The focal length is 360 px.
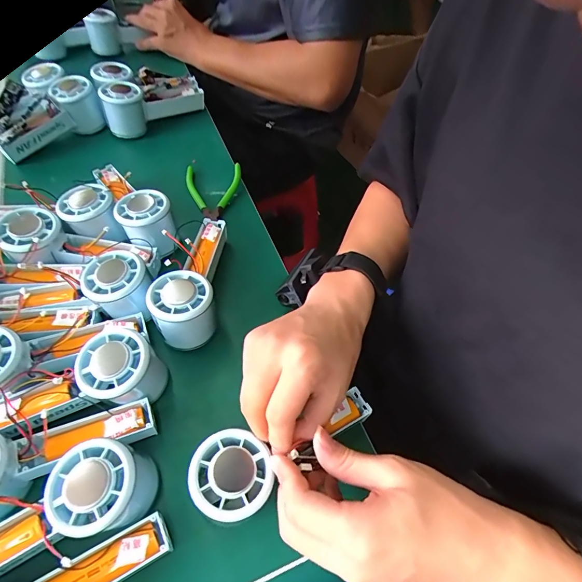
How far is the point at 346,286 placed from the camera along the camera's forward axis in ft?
1.052

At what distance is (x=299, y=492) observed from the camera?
21.8 centimetres

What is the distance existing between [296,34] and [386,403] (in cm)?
53.8

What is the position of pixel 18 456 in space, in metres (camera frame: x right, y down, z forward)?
(-0.200, 0.122, 0.268)

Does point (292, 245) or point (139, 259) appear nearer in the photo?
point (139, 259)

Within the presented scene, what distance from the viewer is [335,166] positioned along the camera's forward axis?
3.574ft

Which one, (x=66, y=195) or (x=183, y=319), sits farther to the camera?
(x=66, y=195)

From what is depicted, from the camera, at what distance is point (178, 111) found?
57.8 centimetres

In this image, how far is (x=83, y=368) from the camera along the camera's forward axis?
0.288 meters

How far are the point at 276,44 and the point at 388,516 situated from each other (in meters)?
0.653

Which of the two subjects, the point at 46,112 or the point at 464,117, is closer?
the point at 464,117

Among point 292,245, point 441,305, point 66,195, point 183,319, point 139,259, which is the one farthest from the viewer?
point 292,245

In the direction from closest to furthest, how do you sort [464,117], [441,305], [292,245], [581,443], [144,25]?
[581,443], [464,117], [441,305], [144,25], [292,245]

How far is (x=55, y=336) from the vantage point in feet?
1.068

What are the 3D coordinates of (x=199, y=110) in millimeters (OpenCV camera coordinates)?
(-149, -296, 597)

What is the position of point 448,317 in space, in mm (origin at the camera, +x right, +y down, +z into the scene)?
(117, 19, 270)

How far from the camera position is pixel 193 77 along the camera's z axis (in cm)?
58.8

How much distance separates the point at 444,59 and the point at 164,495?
393mm

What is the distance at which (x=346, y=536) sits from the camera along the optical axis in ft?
0.645

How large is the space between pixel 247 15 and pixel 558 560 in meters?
0.743

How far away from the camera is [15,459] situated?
0.859 feet

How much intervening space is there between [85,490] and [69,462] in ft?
0.082

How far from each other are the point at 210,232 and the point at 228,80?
1.352 ft
